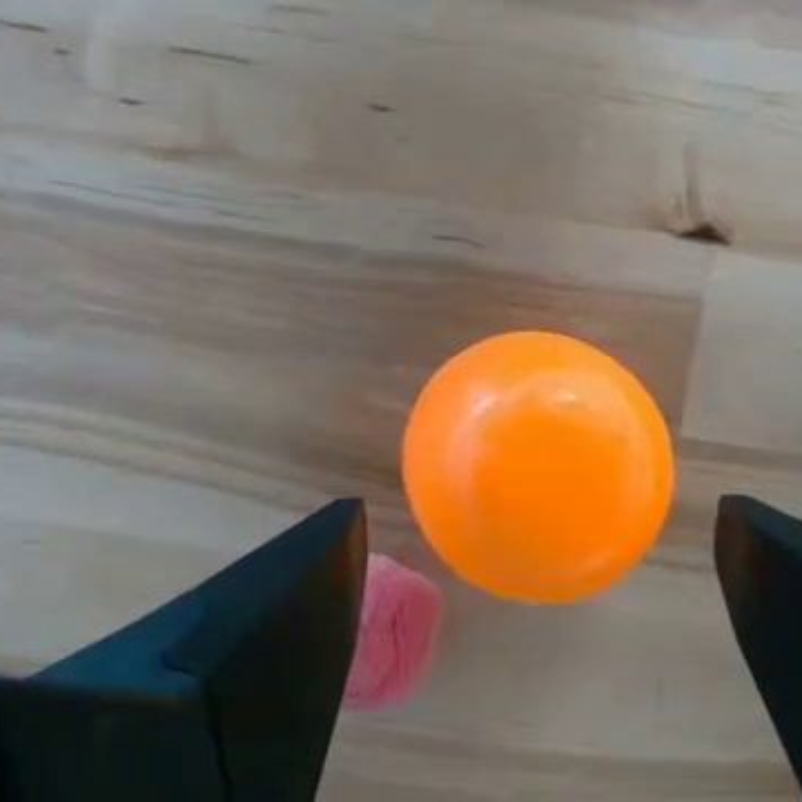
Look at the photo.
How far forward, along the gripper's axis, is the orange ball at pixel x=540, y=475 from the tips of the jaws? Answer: 18 mm.
